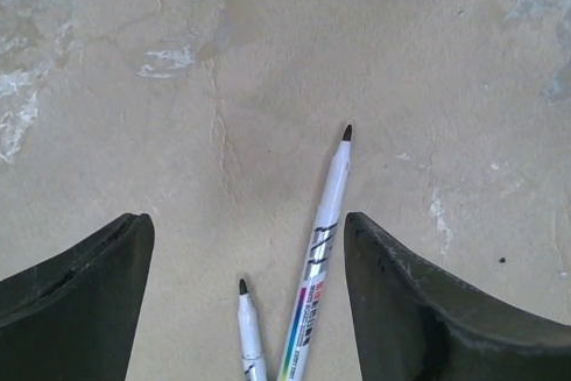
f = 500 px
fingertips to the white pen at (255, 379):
112mm
